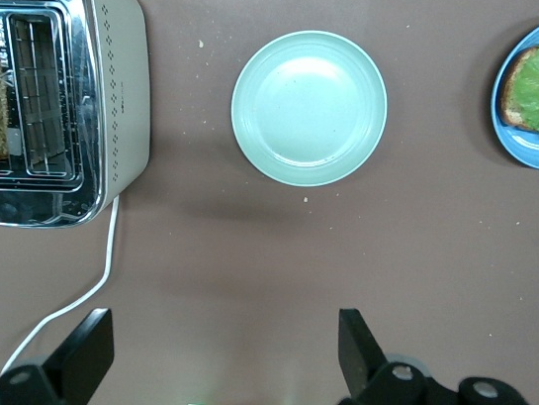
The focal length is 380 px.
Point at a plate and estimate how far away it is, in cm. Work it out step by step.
Pixel: (309, 107)
Endpoints: (231, 108), (386, 108)
Span in pixels = 386 - 231 = 155 px
True span ≈ 19.8 cm
Depth = focal length * true span / span in pixels = 380 * 19.8 / 155 = 48.5 cm
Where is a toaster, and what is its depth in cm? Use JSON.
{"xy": [64, 29], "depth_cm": 31.6}
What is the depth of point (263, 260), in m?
0.574
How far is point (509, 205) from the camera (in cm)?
54.7
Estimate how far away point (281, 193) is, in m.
0.546
